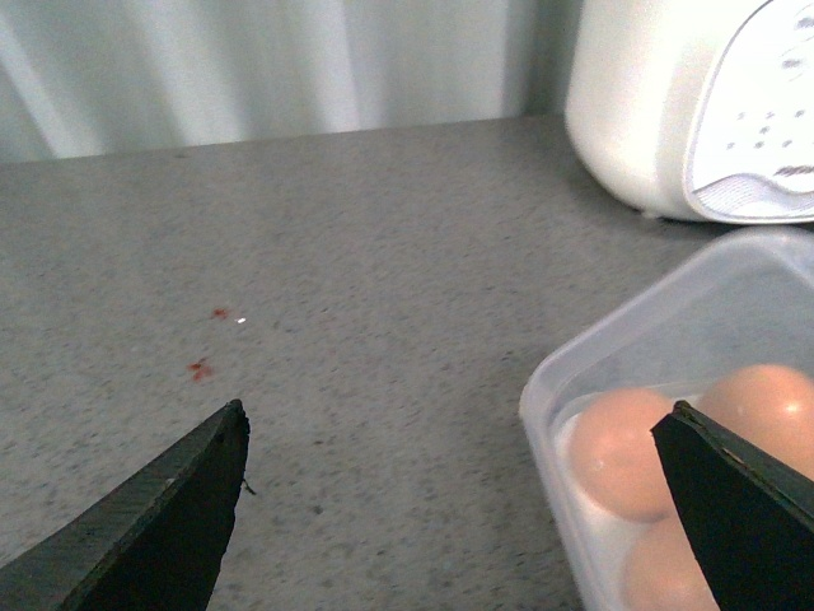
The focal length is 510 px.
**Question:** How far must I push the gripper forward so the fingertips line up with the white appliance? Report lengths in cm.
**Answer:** About 21.8 cm

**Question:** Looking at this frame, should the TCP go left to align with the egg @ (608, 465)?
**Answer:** No

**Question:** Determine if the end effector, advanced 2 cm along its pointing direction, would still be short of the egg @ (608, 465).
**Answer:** Yes

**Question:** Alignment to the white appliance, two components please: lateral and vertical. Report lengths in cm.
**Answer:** Right: 14.7 cm / up: 3.2 cm

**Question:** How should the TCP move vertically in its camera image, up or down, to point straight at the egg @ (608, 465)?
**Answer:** Down

